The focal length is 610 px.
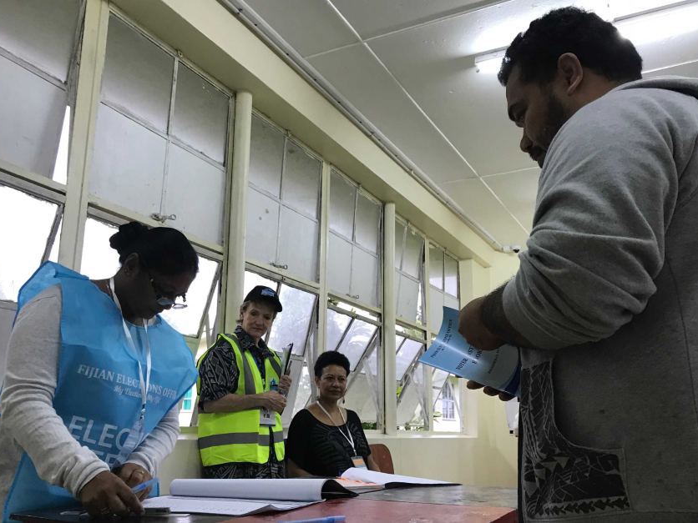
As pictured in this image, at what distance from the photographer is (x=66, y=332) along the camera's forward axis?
140 centimetres

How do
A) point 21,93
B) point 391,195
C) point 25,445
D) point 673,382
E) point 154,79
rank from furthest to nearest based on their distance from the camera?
point 391,195 → point 154,79 → point 21,93 → point 25,445 → point 673,382

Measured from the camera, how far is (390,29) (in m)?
3.92

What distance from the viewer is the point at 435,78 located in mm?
4427

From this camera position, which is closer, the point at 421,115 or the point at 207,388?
the point at 207,388

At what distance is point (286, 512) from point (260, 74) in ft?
10.4

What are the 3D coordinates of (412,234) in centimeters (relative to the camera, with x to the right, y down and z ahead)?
(69, -29, 673)

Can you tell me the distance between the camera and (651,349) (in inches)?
29.9

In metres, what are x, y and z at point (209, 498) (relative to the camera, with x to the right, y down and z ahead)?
(-0.34, 0.58, 1.50)

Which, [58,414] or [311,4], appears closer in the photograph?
[58,414]

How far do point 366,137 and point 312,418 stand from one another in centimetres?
257

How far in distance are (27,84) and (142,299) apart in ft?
5.03

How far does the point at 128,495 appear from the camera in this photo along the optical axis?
3.89ft

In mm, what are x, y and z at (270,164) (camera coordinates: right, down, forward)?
(-562, -689, 4325)

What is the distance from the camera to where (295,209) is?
4.53 m

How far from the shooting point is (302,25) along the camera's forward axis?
3.85 m

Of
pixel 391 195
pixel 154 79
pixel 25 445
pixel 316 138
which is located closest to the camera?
pixel 25 445

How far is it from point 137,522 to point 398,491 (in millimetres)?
870

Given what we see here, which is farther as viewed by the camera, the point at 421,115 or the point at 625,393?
the point at 421,115

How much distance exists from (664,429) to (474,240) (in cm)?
720

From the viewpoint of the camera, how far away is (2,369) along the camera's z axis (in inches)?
93.4

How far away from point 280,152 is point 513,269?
5194 millimetres

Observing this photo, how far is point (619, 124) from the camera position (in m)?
0.80
